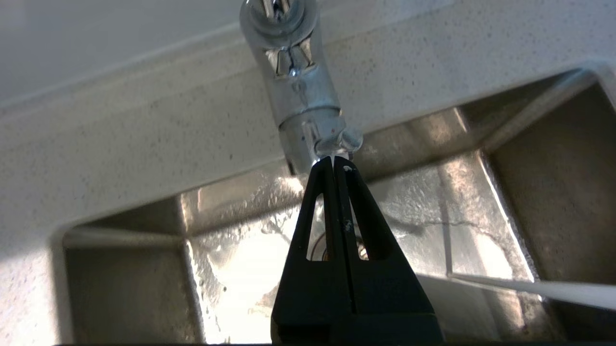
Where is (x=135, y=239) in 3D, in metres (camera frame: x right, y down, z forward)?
(-0.201, 0.072, 0.366)

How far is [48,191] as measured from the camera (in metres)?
0.27

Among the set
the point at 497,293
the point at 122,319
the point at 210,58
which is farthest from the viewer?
the point at 497,293

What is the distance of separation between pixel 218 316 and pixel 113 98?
1.059 ft

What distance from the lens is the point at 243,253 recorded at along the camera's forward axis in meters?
0.46

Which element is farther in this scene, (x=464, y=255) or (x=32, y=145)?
(x=464, y=255)

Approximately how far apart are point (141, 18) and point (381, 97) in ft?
0.62

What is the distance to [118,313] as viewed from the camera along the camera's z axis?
12.42 inches

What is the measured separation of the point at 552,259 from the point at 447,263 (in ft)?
0.41

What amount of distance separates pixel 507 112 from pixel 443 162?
0.435ft

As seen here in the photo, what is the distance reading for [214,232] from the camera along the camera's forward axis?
0.47 meters

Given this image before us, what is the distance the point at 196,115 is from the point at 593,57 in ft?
1.13

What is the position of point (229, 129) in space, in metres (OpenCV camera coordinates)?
(-0.066, -0.042, 0.268)

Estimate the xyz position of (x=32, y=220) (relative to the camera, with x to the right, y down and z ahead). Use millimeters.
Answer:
(-236, 37, 268)

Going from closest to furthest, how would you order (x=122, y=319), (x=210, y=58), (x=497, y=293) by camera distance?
1. (x=210, y=58)
2. (x=122, y=319)
3. (x=497, y=293)

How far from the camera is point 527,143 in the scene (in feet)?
1.24

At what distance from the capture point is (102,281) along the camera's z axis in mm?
309

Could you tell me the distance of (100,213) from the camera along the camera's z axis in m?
0.27

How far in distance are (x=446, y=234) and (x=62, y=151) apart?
1.514 feet

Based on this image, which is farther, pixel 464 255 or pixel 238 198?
pixel 464 255

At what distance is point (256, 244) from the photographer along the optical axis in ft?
1.52

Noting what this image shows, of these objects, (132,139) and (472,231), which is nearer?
(132,139)

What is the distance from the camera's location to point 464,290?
430mm
